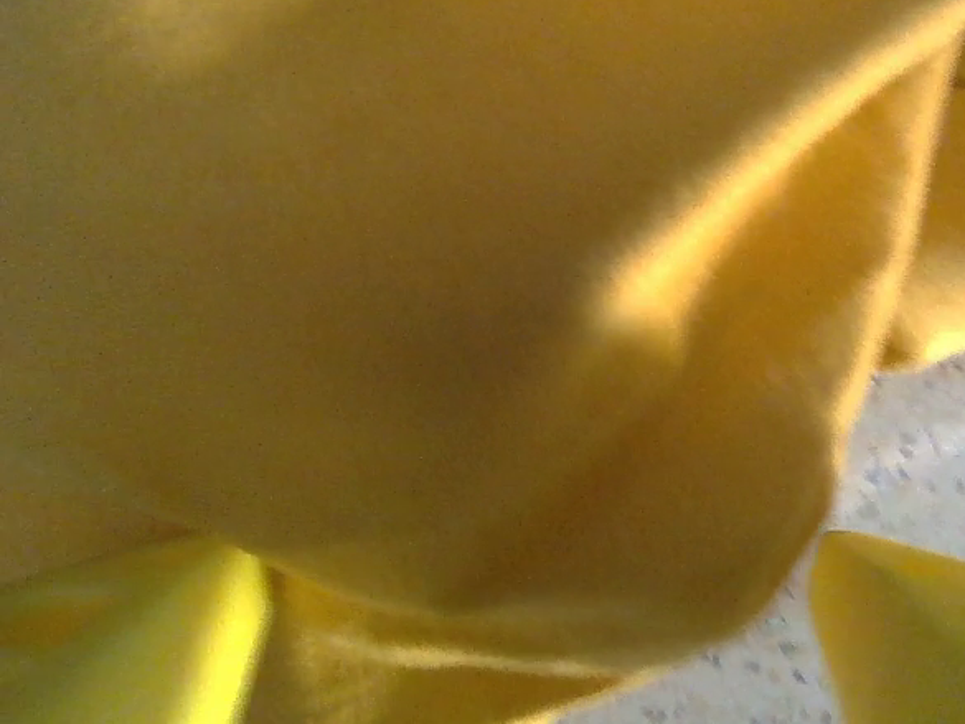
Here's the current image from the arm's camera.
fingertip-to-yellow t-shirt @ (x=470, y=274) displacement ... left 0.009 metres, up 0.042 metres and forward 0.007 metres
